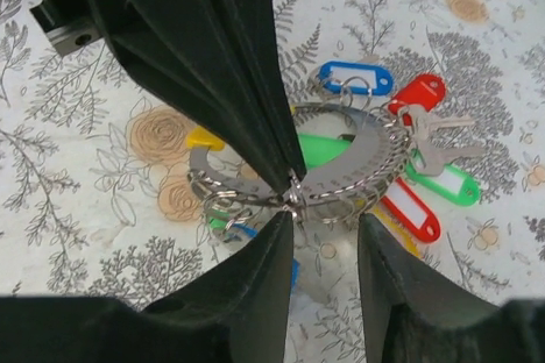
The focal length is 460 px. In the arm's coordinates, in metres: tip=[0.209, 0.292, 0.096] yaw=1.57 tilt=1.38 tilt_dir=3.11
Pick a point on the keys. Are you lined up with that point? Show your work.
Keys: at (431, 159)
Going straight down, the gripper lands at: (300, 291)
Offset right in the picture ≈ 0.075 m
Offset up in the picture ≈ 0.081 m
Picture right, in the arm's axes = (cos(yaw), sin(yaw)) = (cos(1.57), sin(1.57)) = (0.001, 1.000)
Picture up, in the arm's axes = (-sin(yaw), cos(yaw)) = (-1.000, 0.001)
Move = offset right · picture right + offset up · picture up = 0.075 · (0.001, 1.000) + 0.081 · (-1.000, 0.001) = (-0.081, 0.075) m
New position = tip + move = (0.209, 0.292) + (-0.081, 0.075) = (0.128, 0.367) m
Distance to move = √((-0.081)² + 0.075²) = 0.110 m
Lined up (within 0.02 m)? 0.110 ≥ 0.02, so no
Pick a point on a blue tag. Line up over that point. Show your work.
Blue tag: at (356, 76)
Going straight down, the gripper lands at: (300, 291)
Offset right in the picture ≈ 0.028 m
Offset up in the picture ≈ 0.126 m
Picture right, in the arm's axes = (cos(yaw), sin(yaw)) = (cos(1.57), sin(1.57)) = (0.001, 1.000)
Picture up, in the arm's axes = (-sin(yaw), cos(yaw)) = (-1.000, 0.001)
Move = offset right · picture right + offset up · picture up = 0.028 · (0.001, 1.000) + 0.126 · (-1.000, 0.001) = (-0.126, 0.028) m
New position = tip + move = (0.209, 0.292) + (-0.126, 0.028) = (0.083, 0.320) m
Distance to move = √((-0.126)² + 0.028²) = 0.129 m
Lined up already (within 0.02 m)? 0.129 ≥ 0.02, so no
